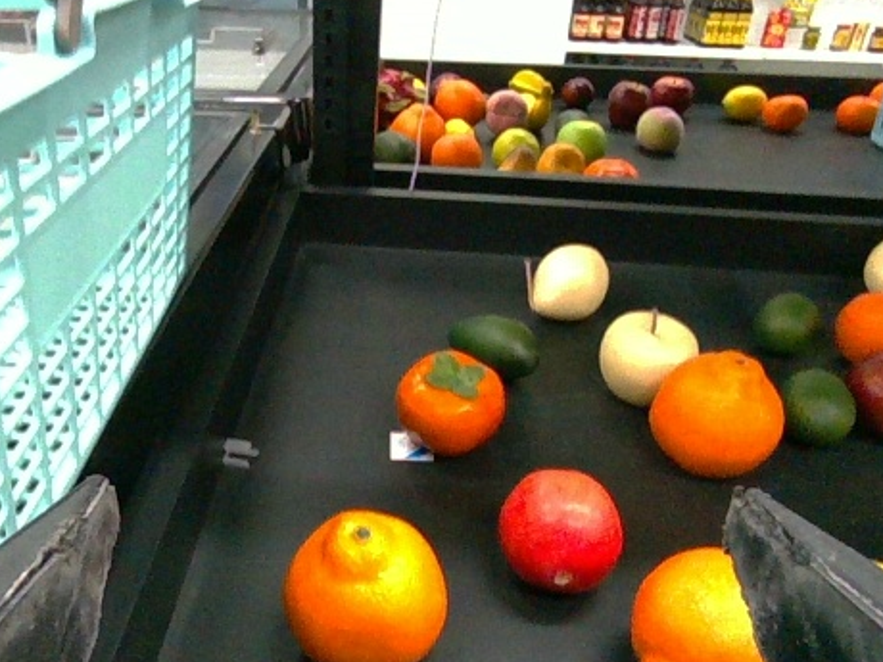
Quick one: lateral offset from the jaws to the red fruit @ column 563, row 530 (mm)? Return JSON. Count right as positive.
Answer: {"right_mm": 127}
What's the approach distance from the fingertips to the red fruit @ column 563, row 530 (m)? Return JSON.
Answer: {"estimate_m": 0.288}
